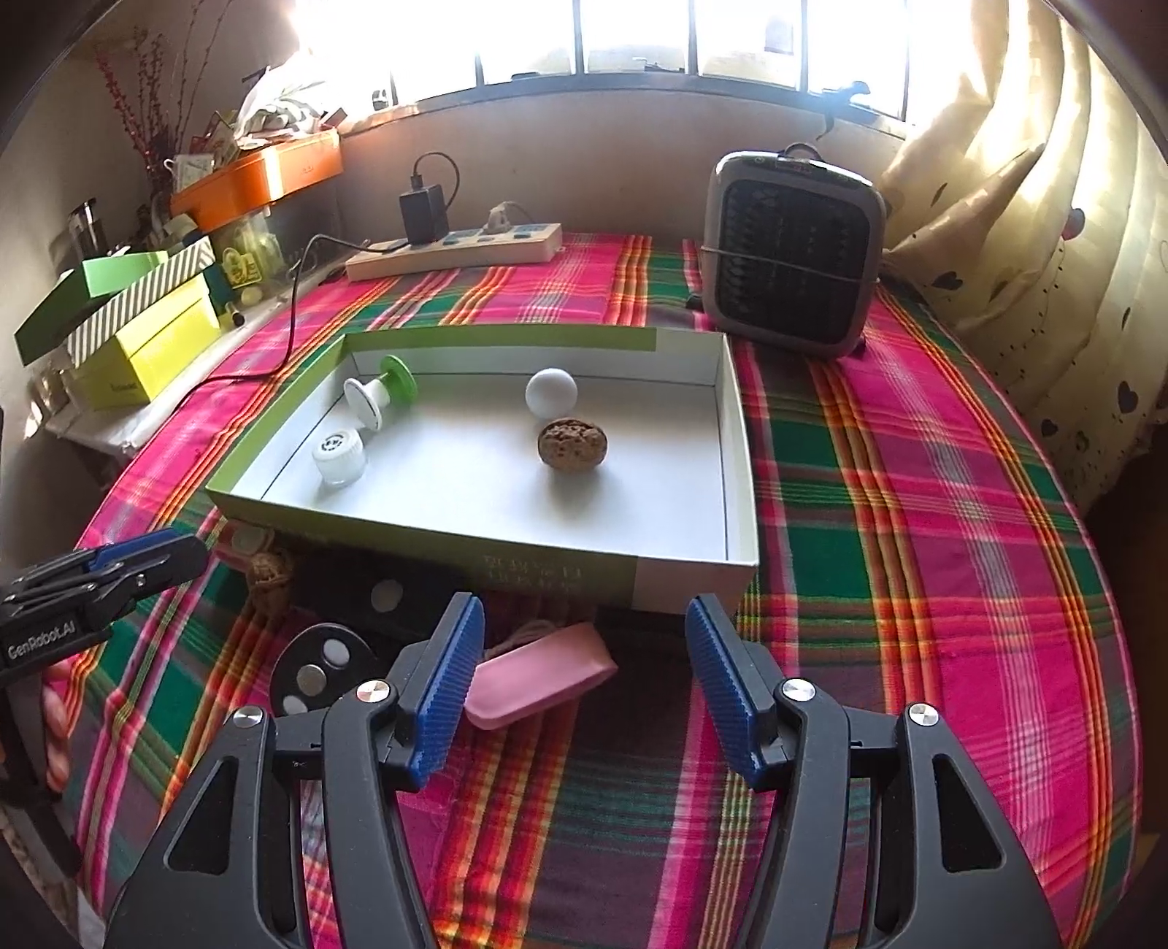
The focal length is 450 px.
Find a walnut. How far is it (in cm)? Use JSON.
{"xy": [569, 443], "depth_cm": 18.5}
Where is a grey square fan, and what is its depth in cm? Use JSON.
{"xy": [793, 228], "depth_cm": 21.2}
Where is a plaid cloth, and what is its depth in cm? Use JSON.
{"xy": [931, 565], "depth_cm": 15.6}
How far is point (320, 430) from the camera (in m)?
0.236
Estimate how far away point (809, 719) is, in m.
0.065
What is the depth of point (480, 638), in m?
0.112
